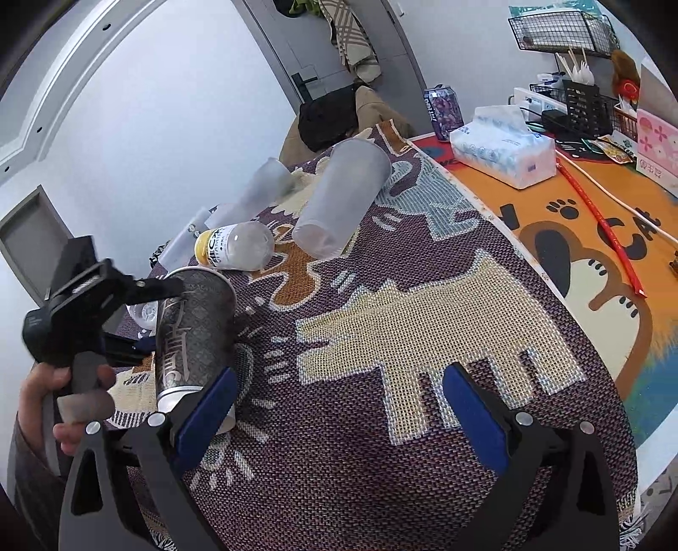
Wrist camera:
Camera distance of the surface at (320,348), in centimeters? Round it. 20
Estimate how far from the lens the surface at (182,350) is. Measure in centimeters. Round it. 17
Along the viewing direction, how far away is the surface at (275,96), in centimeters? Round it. 132
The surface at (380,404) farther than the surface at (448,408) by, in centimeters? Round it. 2
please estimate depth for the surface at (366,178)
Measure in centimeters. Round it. 28
